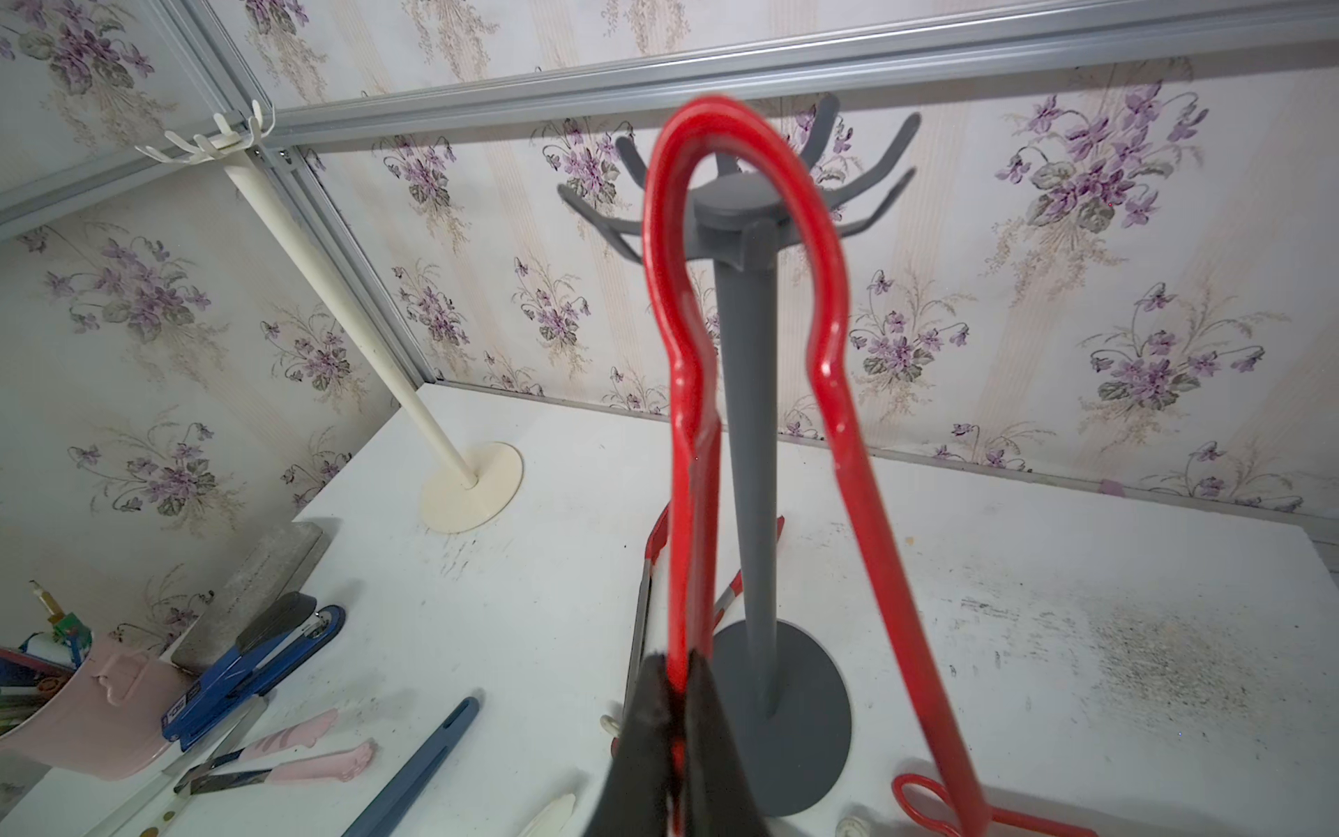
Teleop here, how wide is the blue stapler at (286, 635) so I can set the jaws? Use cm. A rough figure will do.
6 centimetres
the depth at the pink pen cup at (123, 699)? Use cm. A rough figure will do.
43 centimetres
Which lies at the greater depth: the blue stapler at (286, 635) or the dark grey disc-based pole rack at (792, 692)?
The blue stapler
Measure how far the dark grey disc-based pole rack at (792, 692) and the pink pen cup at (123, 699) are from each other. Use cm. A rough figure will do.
60 centimetres
